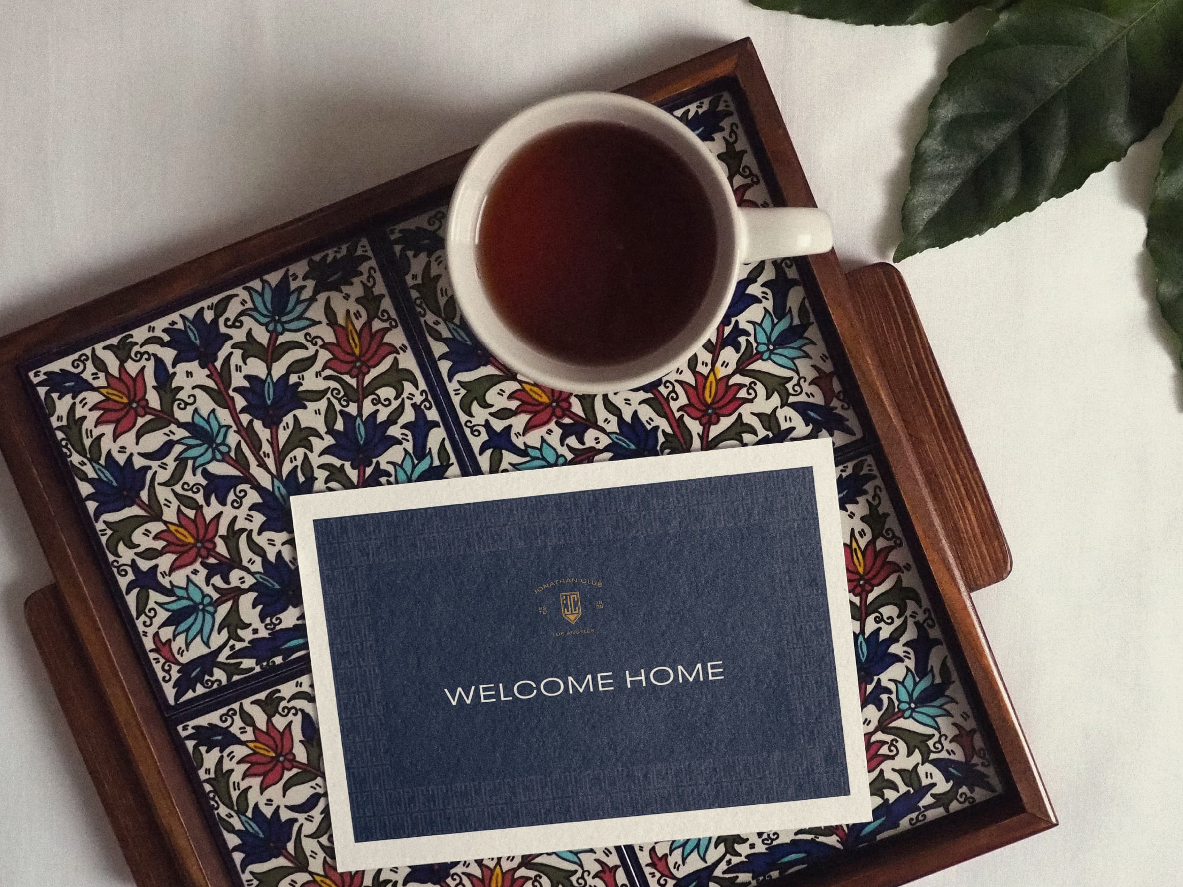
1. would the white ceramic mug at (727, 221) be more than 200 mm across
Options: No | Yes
No
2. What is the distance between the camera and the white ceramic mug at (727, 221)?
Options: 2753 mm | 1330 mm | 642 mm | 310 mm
310 mm
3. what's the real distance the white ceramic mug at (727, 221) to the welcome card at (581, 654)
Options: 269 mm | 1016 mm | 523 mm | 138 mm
138 mm
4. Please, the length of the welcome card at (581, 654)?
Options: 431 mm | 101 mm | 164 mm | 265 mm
164 mm
